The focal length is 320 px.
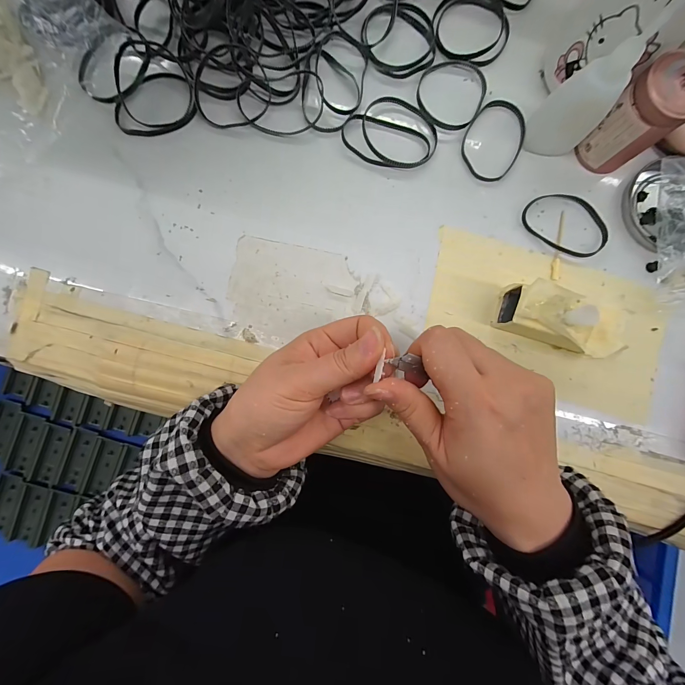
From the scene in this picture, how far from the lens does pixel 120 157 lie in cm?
26.4

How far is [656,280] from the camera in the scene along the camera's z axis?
25.3 centimetres

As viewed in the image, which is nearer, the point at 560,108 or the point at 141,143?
the point at 560,108

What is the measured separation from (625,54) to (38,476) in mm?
843

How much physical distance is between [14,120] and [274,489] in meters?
0.359

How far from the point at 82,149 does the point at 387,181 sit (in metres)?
0.250

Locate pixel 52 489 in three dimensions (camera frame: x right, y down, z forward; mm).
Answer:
(-472, 240, 518)

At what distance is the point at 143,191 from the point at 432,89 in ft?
0.836

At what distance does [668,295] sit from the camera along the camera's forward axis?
0.835ft

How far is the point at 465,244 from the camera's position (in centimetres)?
26.5

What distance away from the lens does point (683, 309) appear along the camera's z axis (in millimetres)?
260

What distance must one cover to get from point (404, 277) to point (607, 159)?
0.184 m

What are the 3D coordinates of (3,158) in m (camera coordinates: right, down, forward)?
(-0.268, -0.145, 0.251)

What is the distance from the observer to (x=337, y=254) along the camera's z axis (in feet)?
0.860

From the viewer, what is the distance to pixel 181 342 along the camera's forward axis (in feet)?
0.837

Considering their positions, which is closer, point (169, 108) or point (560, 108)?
point (560, 108)

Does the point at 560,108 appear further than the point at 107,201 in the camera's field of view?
No

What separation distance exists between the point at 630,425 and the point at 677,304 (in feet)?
0.345

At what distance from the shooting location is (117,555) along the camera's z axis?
0.235 m

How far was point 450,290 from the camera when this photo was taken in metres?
0.264

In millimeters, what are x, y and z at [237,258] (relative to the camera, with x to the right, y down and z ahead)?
(-85, -68, 260)
